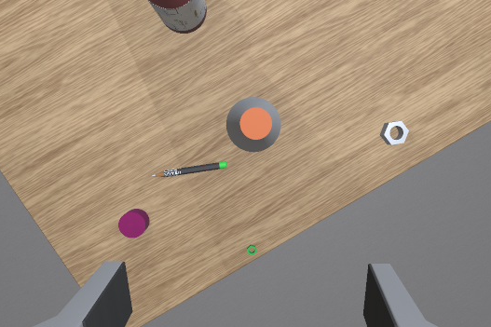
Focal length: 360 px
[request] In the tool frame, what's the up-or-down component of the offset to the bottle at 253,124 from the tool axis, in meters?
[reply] up by 0.013
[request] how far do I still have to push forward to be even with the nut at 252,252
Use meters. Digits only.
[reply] 0.351
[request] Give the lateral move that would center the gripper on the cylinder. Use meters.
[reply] left by 0.182
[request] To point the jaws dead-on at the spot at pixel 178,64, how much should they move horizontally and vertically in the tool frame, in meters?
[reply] left by 0.123, up by 0.054
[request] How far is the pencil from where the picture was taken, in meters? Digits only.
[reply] 0.515
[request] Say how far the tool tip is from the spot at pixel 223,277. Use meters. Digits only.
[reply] 0.427
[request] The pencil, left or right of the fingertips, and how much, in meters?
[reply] left by 0.104
